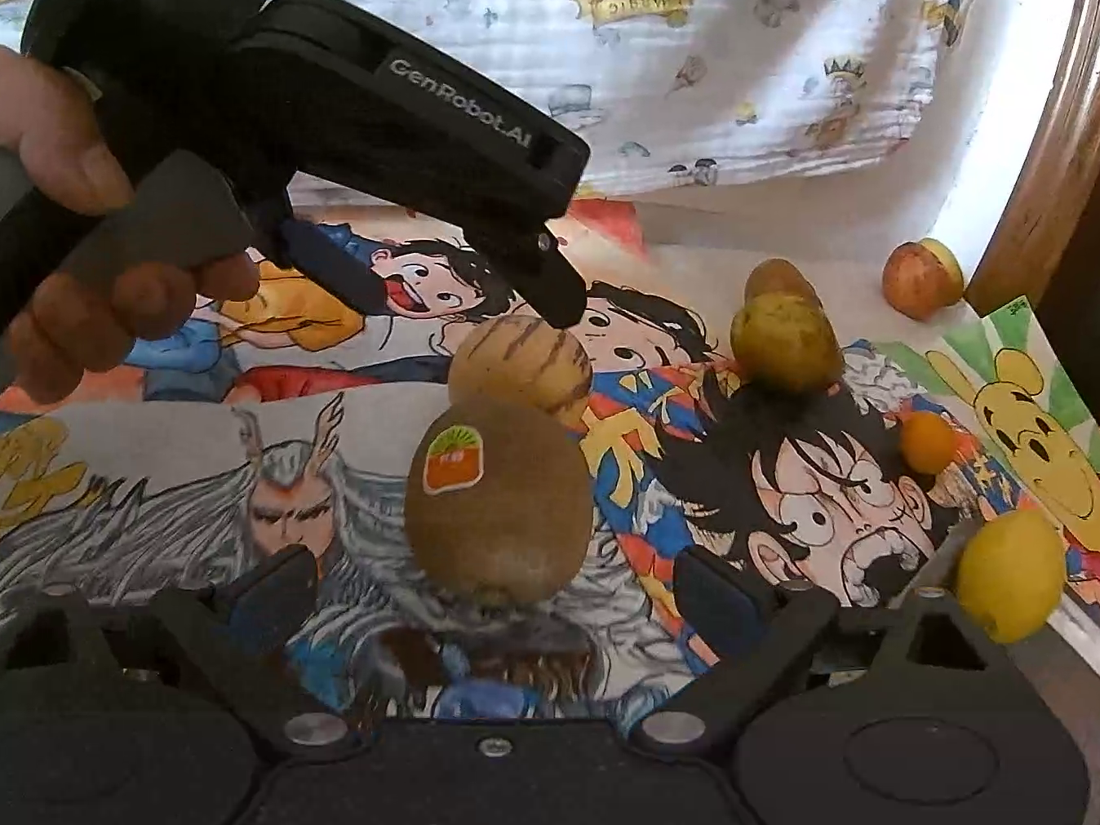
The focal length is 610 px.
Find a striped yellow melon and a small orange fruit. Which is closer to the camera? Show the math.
Striped yellow melon: at (522, 362), depth ≈ 20.4 cm
Small orange fruit: at (930, 441), depth ≈ 25.6 cm
Compare the depths: 20.4 < 25.6
Answer: striped yellow melon
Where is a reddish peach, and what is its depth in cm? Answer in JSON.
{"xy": [918, 277], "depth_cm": 39.7}
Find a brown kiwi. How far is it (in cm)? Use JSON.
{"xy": [498, 497], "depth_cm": 15.7}
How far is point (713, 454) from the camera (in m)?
0.252
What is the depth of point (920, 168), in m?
0.423
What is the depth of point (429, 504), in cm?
16.2
